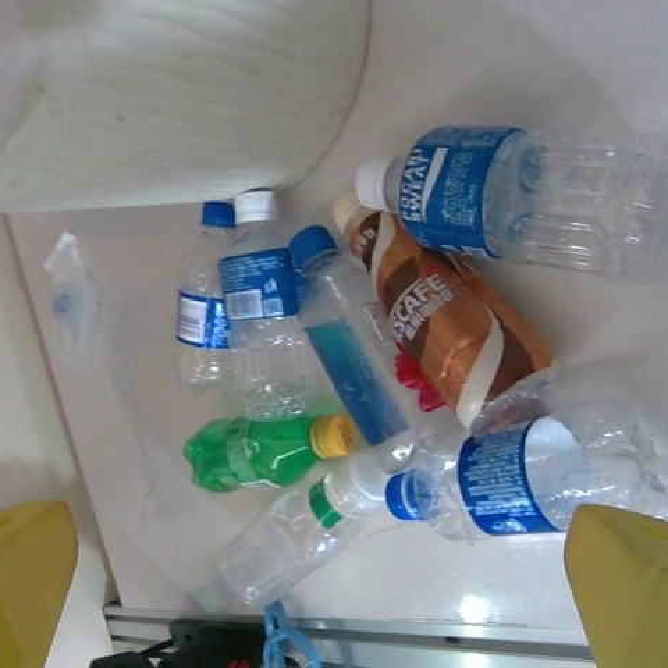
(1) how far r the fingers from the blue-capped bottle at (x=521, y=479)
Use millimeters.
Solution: 194 mm.
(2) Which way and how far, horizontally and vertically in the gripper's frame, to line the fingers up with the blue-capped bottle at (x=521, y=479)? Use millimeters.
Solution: Right 96 mm and down 106 mm.
